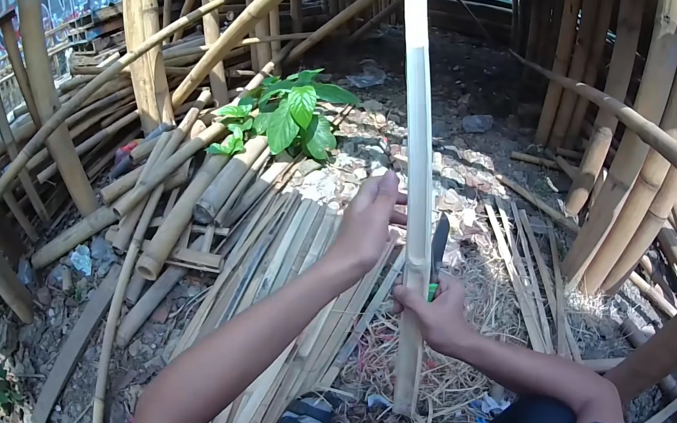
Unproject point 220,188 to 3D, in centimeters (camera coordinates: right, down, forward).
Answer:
(-37.8, -6.8, 97.7)

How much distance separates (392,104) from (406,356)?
1.623 meters

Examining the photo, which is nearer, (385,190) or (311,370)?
(385,190)

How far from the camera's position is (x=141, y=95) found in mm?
1167

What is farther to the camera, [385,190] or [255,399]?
[255,399]

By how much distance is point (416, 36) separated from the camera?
0.358 meters

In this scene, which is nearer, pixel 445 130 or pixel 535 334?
pixel 535 334

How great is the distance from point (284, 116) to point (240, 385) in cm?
103.3

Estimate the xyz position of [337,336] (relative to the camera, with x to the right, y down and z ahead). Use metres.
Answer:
(-0.005, 0.316, 0.771)

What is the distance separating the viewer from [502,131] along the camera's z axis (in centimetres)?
155.8

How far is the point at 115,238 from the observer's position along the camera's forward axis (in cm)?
83.9

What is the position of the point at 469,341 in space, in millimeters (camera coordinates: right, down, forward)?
(151, 157, 334)

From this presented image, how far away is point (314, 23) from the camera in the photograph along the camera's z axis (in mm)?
2160

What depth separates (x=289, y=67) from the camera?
187.6 cm

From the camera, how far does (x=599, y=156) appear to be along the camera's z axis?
36.41 inches

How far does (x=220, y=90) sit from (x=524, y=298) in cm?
171.7

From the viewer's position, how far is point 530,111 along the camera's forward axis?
1585 millimetres

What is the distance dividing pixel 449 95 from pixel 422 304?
6.280 ft

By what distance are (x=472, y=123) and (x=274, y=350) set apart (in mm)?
1556

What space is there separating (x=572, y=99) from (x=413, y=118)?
4.709 feet

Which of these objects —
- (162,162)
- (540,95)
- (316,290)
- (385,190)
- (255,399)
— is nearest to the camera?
(316,290)

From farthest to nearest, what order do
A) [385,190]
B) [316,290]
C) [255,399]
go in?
[255,399] → [385,190] → [316,290]

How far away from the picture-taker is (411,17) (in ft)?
1.180
